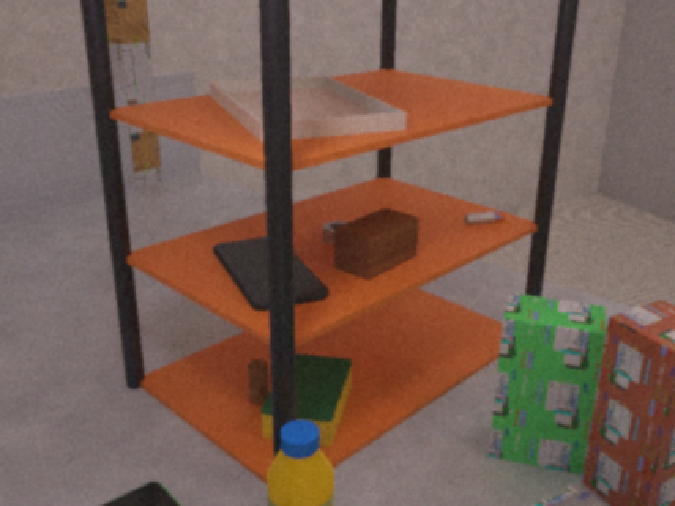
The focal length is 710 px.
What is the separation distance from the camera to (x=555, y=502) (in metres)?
0.61

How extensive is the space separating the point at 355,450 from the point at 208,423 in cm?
16.1

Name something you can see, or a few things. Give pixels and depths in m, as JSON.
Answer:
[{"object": "block", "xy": [376, 243], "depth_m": 0.719}, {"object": "box", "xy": [546, 382], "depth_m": 0.675}, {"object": "tray", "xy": [311, 104], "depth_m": 0.743}]

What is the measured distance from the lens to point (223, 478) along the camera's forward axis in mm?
703

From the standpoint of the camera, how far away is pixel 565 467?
0.70 meters

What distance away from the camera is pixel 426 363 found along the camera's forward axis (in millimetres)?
878

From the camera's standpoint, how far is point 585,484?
687 millimetres

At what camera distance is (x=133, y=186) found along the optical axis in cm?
150.4

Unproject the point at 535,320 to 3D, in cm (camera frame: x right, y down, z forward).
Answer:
(18.6, 6.4, 66.0)

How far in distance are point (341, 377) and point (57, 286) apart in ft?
1.73

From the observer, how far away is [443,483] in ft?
2.28

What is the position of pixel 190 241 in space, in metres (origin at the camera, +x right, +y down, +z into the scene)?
(-0.167, -0.013, 0.818)

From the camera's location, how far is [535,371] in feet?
2.21
